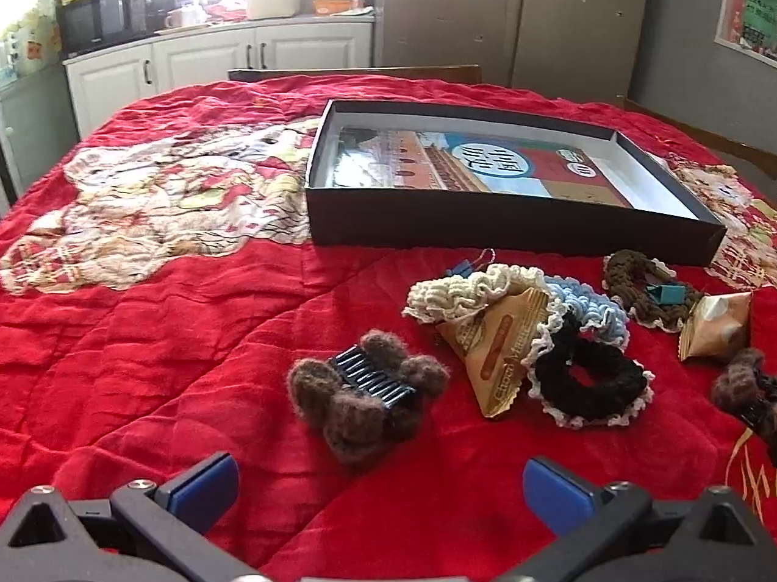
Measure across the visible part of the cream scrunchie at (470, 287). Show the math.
Physical size ≈ 6.8 cm
Opposite edges: (404, 309), (543, 275)
Size in the image = √((543 - 404)² + (309 - 275)²) = 143 px
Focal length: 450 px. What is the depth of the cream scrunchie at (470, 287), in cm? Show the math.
Distance from the camera = focal length · physical size / size in the image = 450 · 6.8 / 143 = 21.4 cm
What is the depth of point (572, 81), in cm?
128.4
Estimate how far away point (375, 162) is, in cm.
36.7
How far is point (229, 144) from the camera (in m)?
0.411
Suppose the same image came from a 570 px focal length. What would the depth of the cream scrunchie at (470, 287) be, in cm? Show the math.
Distance from the camera = focal length · physical size / size in the image = 570 · 6.8 / 143 = 27.1 cm
